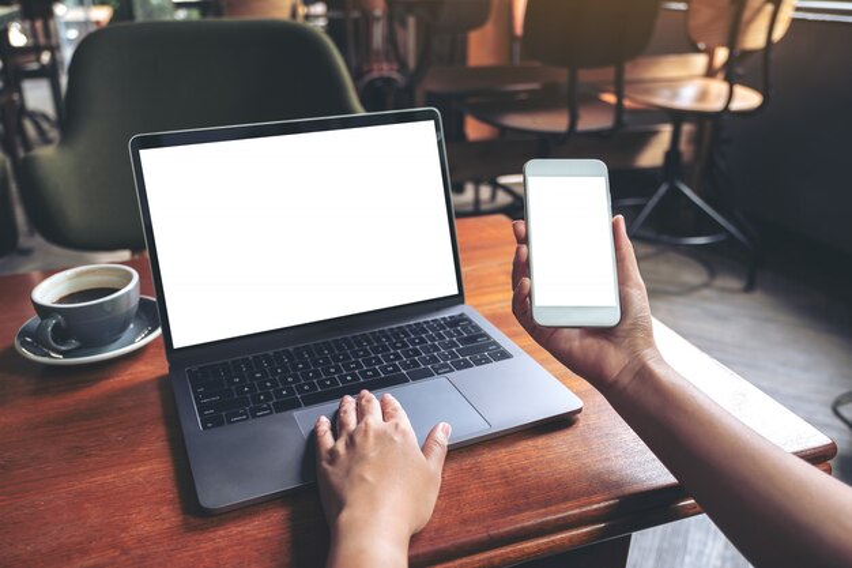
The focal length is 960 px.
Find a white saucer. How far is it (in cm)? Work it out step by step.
Location: (94, 354)
Opposite edges: (18, 352), (161, 328)
Size in the image = √((161 − 18)² + (352 − 328)²) = 145 px
Real size ≈ 13.0 cm
Depth = focal length × real size / size in the image = 960 × 13.0 / 145 = 86.1 cm
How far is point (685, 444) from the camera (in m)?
0.701
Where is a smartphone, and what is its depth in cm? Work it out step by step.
Location: (570, 244)
Opposite edges: (562, 160), (579, 326)
Size in the image = √((579 − 562)² + (326 − 160)²) = 167 px
Real size ≈ 14.1 cm
Depth = focal length × real size / size in the image = 960 × 14.1 / 167 = 81.1 cm
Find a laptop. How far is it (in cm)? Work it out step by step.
Location: (317, 293)
Opposite edges: (134, 138), (493, 436)
Size in the image = √((493 − 134)² + (436 − 138)²) = 467 px
Real size ≈ 41.4 cm
Depth = focal length × real size / size in the image = 960 × 41.4 / 467 = 85.1 cm
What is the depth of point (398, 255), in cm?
90.6
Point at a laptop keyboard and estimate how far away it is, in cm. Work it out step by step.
Location: (336, 368)
Opposite edges: (195, 398), (492, 338)
Size in the image = √((492 − 195)² + (398 − 338)²) = 303 px
Real size ≈ 25.9 cm
Depth = focal length × real size / size in the image = 960 × 25.9 / 303 = 82.1 cm
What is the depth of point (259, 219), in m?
0.863
